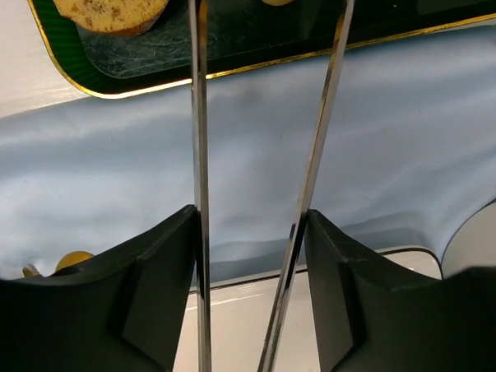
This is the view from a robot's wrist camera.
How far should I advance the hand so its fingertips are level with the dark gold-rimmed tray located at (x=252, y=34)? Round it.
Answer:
10 cm in the pointing direction.
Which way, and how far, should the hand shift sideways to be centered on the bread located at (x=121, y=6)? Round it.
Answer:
Looks like 7 cm left.
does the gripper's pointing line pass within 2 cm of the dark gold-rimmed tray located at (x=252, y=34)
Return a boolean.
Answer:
false
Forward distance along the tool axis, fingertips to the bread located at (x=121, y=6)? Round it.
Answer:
About 8 cm, forward only.
